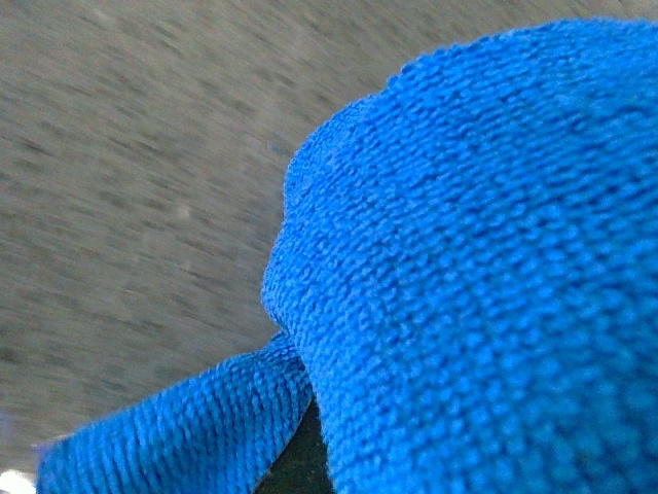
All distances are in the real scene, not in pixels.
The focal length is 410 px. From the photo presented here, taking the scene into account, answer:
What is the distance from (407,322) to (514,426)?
17 mm

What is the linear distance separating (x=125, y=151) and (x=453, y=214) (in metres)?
0.079

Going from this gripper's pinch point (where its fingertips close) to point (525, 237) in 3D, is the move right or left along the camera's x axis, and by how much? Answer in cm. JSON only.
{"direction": "right", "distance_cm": 1.8}

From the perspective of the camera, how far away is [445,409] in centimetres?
4.6

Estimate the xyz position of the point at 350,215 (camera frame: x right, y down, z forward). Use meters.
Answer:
(0.003, -0.006, 0.063)

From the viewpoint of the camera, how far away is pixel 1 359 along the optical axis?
0.089m

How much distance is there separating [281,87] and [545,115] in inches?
2.74

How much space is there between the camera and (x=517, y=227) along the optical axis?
0.054 m

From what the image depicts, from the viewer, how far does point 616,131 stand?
0.051 metres

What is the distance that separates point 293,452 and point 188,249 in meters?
0.058

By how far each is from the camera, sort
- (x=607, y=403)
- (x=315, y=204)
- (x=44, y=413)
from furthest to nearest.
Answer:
(x=44, y=413) > (x=315, y=204) > (x=607, y=403)

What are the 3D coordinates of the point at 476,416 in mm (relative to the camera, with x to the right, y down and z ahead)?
(17, 19, 47)

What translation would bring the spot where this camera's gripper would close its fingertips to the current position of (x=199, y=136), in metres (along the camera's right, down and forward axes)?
(-0.040, -0.051, 0.000)

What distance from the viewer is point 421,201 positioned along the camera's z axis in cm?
5.8

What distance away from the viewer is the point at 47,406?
0.291 ft

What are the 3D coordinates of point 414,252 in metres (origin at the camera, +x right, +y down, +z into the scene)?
(0.012, 0.000, 0.058)

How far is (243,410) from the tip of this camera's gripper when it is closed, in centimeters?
3.3

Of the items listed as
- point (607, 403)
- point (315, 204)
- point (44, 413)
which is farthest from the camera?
point (44, 413)

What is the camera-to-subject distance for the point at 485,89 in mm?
57

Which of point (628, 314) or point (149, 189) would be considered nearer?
point (628, 314)

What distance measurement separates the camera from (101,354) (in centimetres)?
9.3

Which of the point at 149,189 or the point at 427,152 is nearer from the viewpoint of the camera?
the point at 427,152

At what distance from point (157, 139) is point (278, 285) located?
5.4 centimetres

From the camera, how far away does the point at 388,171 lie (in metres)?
0.061
